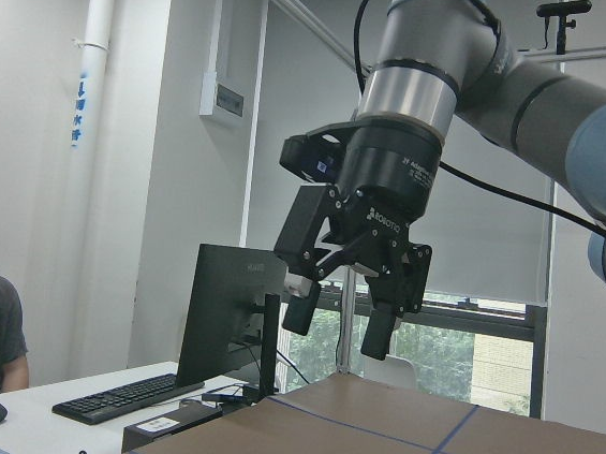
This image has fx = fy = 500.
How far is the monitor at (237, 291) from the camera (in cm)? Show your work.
Actual span ~ 31.8 cm
Edge pixels: (226, 372), (244, 248)
Apparent span = sqrt((244 - 226)**2 + (372 - 248)**2) = 125 px
Distance from the camera = focal length * actual span / apparent span = 500 * 31.8 / 125 = 127.2 cm
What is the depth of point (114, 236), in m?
2.53
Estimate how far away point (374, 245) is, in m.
0.37
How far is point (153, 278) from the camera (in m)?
2.52
